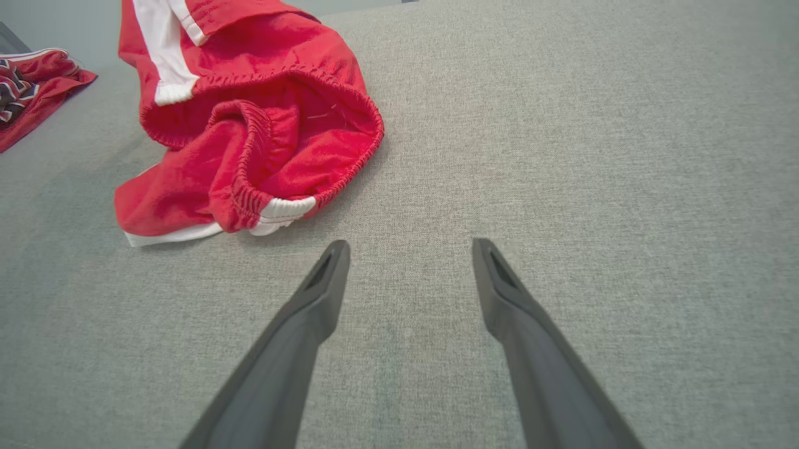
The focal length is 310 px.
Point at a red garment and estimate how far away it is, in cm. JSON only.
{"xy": [259, 110], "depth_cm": 17.7}
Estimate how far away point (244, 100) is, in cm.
19.2
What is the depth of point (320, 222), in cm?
18.3
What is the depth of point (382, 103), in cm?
23.1
